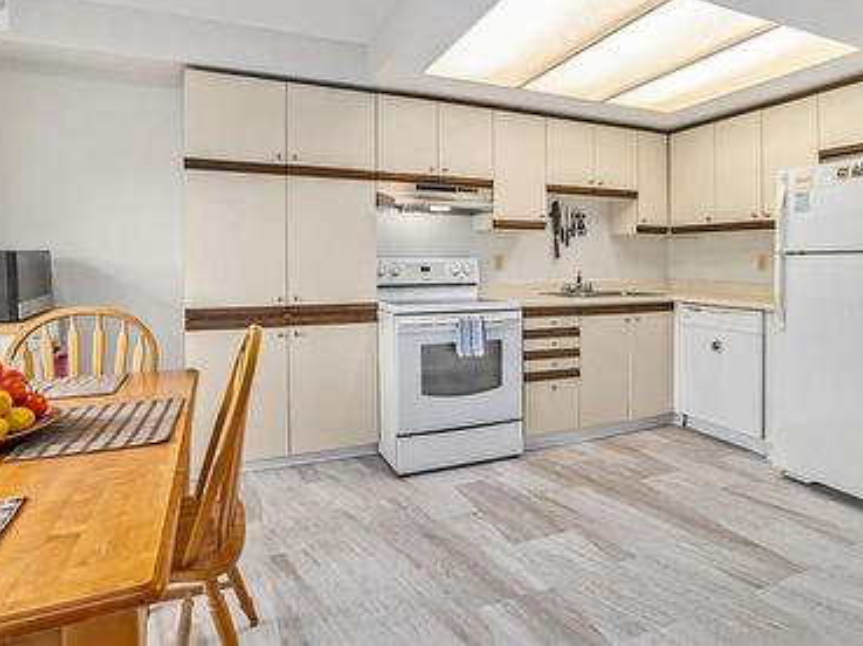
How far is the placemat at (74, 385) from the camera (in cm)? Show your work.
Opposite edges: (34, 387), (125, 380)
Actual size ≈ 29.2 cm
Size in pixels = sqrt((125 - 34)^2 + (387 - 380)^2) = 91 px
Focal length ≈ 520 px
Depth = focal length * actual size / size in pixels = 520 * 29.2 / 91 = 166.9 cm
